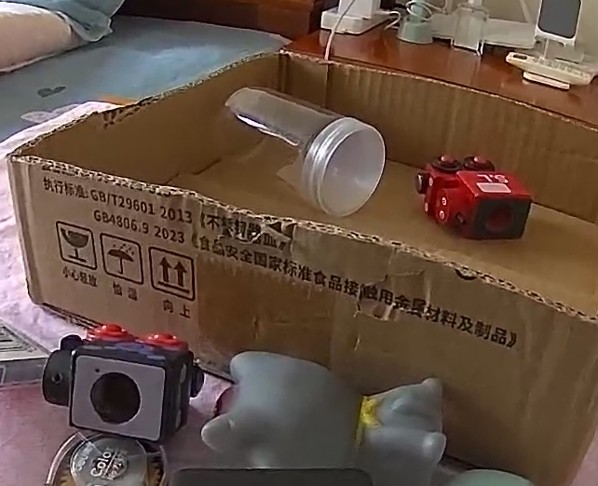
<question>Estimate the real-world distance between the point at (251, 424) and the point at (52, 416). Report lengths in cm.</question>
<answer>roughly 9.5 cm</answer>
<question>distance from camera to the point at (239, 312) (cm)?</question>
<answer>I'd estimate 25.6 cm.</answer>
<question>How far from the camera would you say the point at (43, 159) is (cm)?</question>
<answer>Close to 27.3 cm.</answer>
